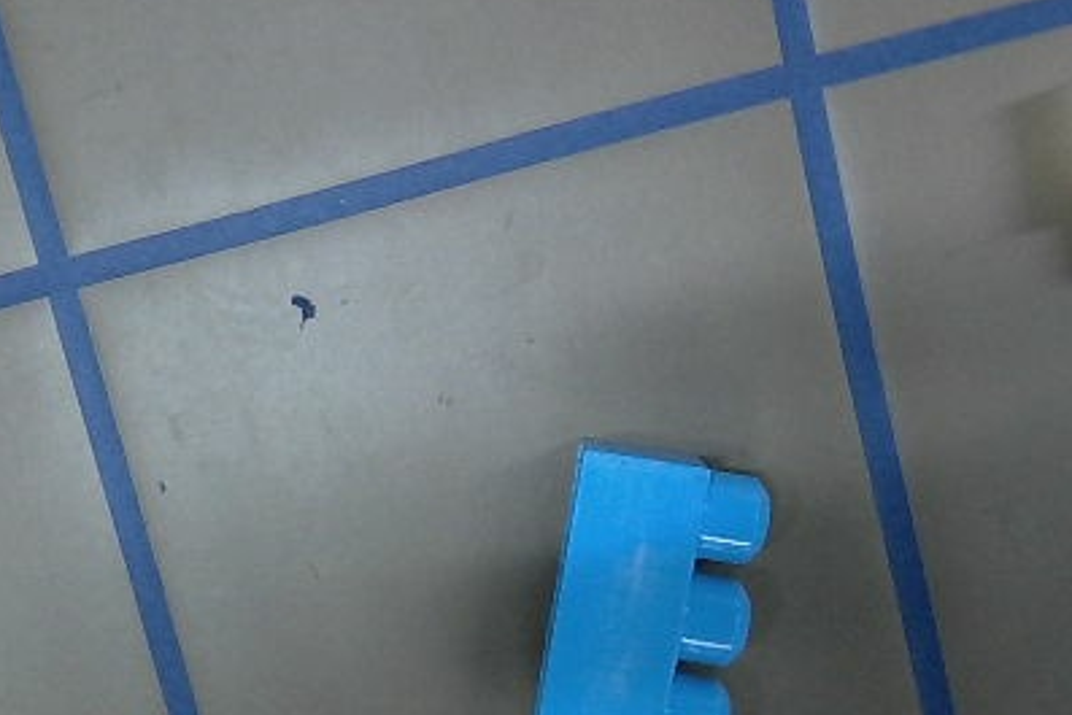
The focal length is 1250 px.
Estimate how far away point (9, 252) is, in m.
0.40
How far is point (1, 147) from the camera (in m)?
0.39
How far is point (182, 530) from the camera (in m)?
0.41
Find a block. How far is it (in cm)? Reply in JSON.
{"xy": [641, 611], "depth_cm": 36.9}
